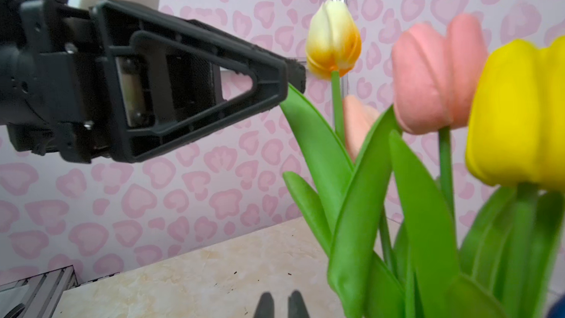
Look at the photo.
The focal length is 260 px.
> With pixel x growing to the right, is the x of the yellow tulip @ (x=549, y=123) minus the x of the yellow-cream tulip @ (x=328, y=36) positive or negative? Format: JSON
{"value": "positive"}
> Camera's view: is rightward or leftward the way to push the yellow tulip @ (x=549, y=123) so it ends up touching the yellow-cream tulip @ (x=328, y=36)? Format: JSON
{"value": "leftward"}
